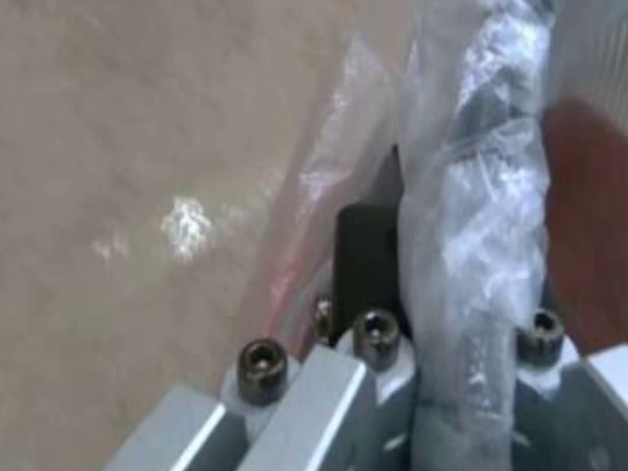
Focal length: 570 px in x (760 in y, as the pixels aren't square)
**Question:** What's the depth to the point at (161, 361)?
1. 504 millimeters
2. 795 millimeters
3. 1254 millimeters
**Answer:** 1. 504 millimeters

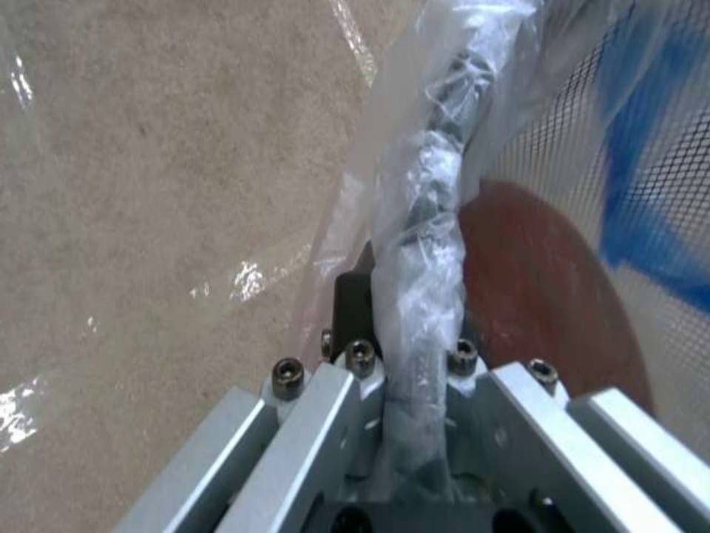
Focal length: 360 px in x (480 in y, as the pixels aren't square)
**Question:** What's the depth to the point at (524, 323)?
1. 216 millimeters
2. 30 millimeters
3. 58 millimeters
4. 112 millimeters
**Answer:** 1. 216 millimeters

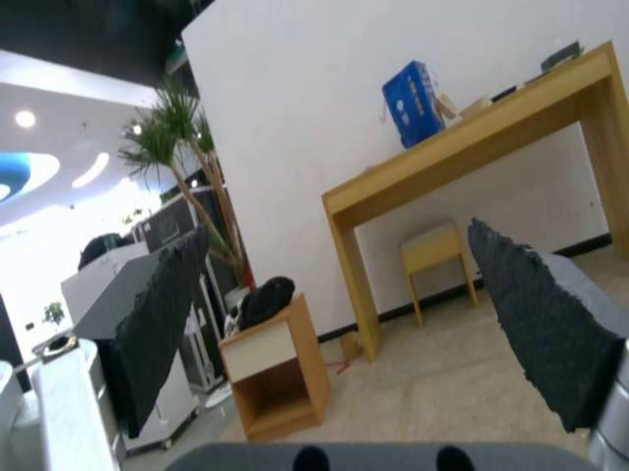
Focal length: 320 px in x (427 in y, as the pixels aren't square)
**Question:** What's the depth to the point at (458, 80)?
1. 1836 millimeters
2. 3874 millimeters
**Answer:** 1. 1836 millimeters

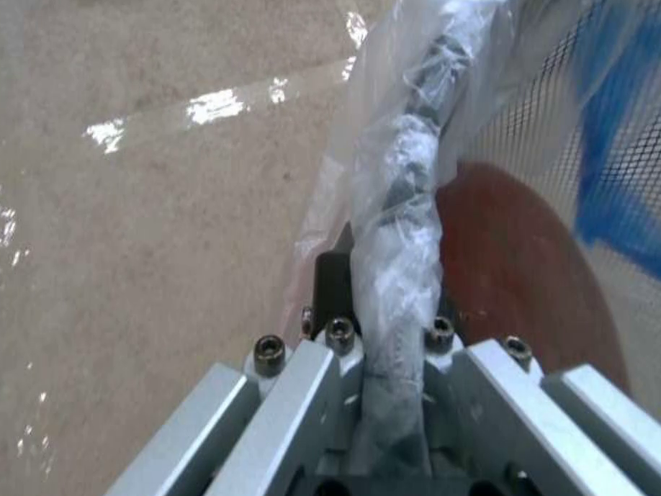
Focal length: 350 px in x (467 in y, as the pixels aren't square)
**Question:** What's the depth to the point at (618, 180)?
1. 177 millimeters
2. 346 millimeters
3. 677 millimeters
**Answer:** 1. 177 millimeters

